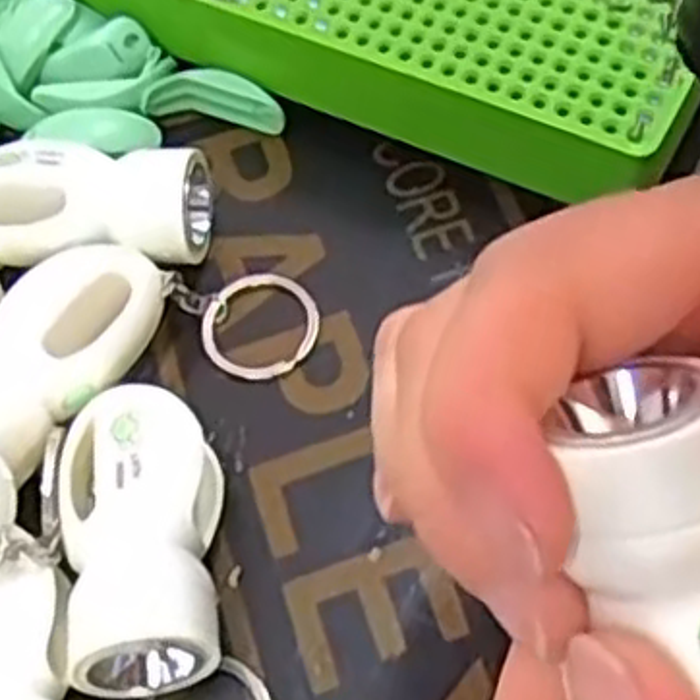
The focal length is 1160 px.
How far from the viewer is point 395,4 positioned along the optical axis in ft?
1.10

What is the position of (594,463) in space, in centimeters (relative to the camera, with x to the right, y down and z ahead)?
(2.9, 1.3, 13.6)

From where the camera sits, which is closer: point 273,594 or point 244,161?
point 273,594

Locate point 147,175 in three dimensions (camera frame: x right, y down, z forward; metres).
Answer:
(-0.052, -0.045, 0.300)

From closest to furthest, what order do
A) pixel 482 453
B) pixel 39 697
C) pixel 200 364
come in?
pixel 482 453 → pixel 39 697 → pixel 200 364

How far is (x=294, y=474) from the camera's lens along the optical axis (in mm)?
282

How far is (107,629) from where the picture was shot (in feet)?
0.78

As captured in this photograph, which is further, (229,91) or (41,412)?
(229,91)

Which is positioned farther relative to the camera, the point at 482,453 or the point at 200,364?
the point at 200,364

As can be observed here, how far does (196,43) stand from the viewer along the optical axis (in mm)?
326

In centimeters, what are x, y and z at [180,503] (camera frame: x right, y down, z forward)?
(-3.6, 3.2, 25.5)

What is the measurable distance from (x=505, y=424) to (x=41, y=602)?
145 mm

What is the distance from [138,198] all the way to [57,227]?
0.02 metres

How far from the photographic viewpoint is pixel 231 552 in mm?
275

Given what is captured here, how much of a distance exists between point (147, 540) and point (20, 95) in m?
0.15

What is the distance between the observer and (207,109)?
13.20 inches

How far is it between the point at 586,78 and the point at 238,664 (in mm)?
176

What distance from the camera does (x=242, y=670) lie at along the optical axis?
26.1 centimetres

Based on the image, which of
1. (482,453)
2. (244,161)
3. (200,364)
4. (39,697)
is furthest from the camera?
(244,161)

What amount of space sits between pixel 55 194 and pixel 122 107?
0.05 m

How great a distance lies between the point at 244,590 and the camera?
27.1 centimetres

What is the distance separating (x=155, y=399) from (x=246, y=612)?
0.05 metres

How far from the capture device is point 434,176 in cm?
31.8
